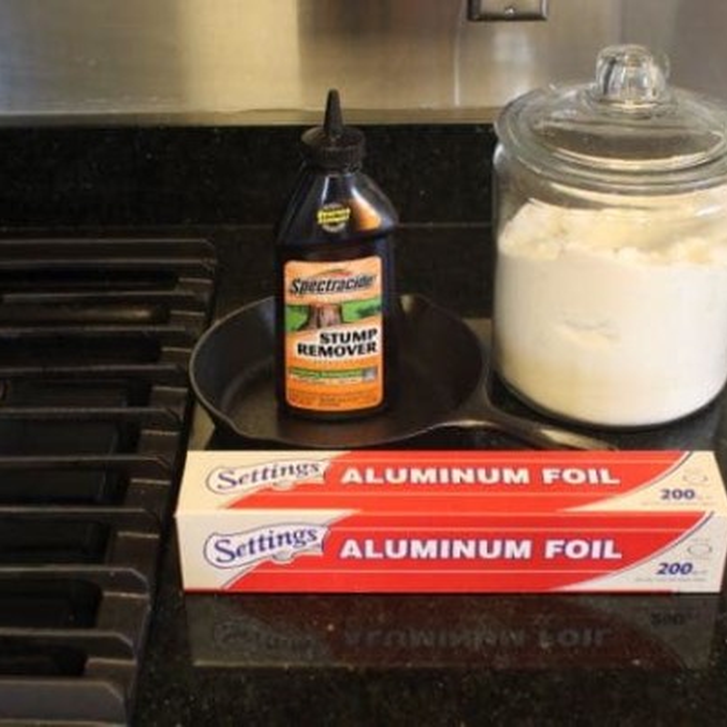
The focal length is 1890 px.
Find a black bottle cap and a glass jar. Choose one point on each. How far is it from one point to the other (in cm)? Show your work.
Black bottle cap: at (333, 140), depth ≈ 119.3 cm
Glass jar: at (620, 242), depth ≈ 119.9 cm
Gap in the image plane ≈ 19.3 cm
Depth gap = 119.9 - 119.3 = 0.6 cm
Straight-line distance = sqrt(gap in the image plane^2 + depth gap^2) = sqrt(19.3^2 + 0.6^2) = 19.3 cm
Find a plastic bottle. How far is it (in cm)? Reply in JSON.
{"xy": [335, 280], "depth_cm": 121.8}
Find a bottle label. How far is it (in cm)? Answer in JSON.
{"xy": [333, 335], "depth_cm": 123.1}
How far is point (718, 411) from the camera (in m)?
1.271
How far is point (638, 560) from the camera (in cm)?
110.5
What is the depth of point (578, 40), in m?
1.426
